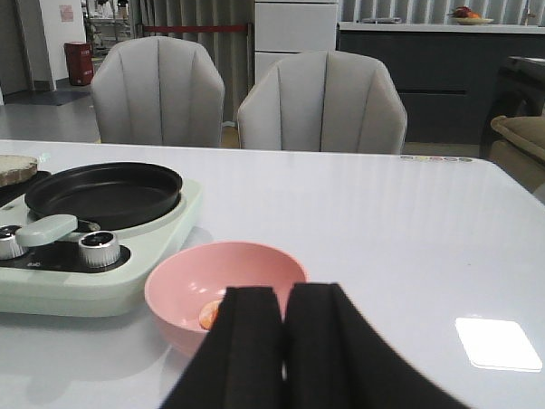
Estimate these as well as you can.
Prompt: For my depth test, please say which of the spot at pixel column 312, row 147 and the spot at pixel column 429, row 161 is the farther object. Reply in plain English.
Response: In terms of distance to the camera, between the spot at pixel column 312, row 147 and the spot at pixel column 429, row 161 the larger belongs to the spot at pixel column 312, row 147.

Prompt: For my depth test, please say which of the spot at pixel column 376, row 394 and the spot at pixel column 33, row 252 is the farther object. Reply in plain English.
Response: In terms of distance to the camera, between the spot at pixel column 376, row 394 and the spot at pixel column 33, row 252 the larger belongs to the spot at pixel column 33, row 252.

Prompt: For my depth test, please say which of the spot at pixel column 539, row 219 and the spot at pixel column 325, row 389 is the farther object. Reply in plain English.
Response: In terms of distance to the camera, between the spot at pixel column 539, row 219 and the spot at pixel column 325, row 389 the larger belongs to the spot at pixel column 539, row 219.

